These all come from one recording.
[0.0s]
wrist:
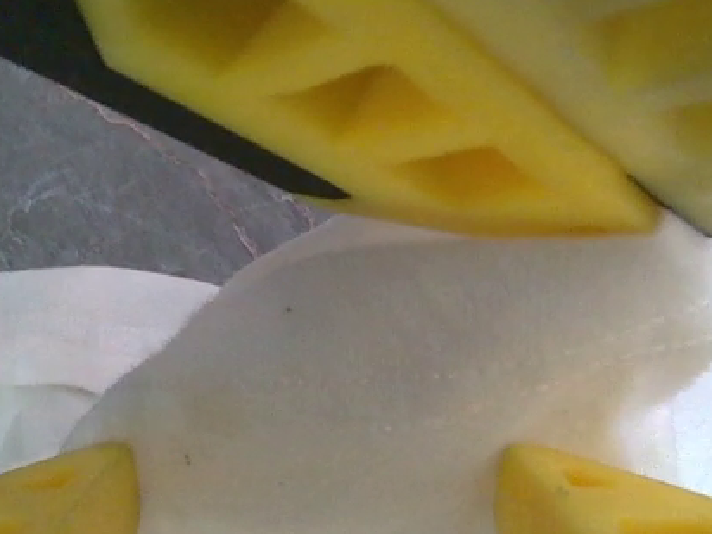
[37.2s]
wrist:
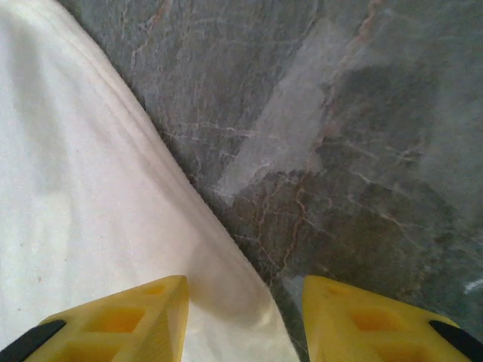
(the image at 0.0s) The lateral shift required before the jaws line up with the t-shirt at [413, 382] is 1.1 cm to the right.
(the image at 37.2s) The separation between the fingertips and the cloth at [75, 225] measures 8.6 cm.
